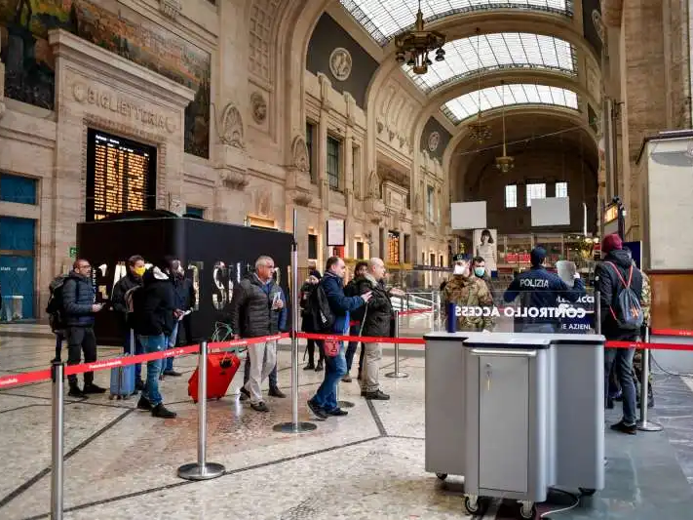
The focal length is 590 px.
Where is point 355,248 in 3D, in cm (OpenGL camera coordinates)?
(44, 59, -2953)

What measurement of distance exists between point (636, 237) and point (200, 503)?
10117 mm

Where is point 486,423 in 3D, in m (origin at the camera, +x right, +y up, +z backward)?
(0.77, -0.90, -3.24)

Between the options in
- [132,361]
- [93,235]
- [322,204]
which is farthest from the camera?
[322,204]

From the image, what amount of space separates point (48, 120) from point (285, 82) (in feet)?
36.3

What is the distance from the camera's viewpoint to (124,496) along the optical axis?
141 inches

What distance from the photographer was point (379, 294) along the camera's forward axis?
6.42 metres

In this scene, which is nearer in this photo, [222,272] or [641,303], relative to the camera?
[641,303]

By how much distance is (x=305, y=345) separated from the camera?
39.8ft

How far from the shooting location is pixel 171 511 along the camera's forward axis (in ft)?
10.9

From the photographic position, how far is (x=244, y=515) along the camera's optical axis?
10.7 feet

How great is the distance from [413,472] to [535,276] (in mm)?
2673

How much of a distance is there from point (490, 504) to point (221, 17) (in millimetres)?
18883

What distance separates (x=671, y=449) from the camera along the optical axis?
4.45 meters

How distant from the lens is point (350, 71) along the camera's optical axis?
28.8 metres

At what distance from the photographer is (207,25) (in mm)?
18435

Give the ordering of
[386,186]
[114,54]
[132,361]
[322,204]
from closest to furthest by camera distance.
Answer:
1. [132,361]
2. [114,54]
3. [322,204]
4. [386,186]

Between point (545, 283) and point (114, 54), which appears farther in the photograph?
point (114, 54)

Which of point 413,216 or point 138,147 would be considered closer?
point 138,147

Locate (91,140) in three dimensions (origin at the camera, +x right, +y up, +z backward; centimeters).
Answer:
(-629, 295, -1443)

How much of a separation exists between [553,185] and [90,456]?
56.4 meters

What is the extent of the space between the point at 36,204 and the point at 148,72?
469 cm

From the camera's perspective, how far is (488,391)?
3.24 metres
